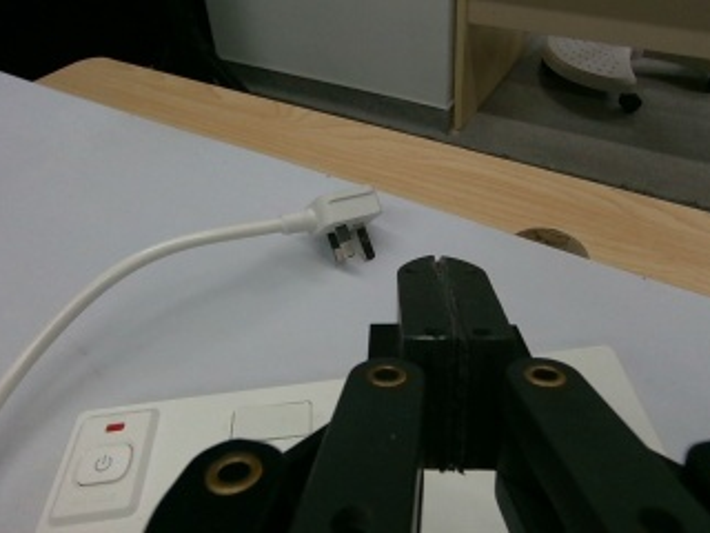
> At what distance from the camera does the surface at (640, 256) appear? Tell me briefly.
Estimated at 0.275 m.
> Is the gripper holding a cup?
No, the gripper isn't holding a cup.
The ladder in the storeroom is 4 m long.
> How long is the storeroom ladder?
4 m long
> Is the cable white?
Yes, the cable is white.
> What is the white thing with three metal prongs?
Plug
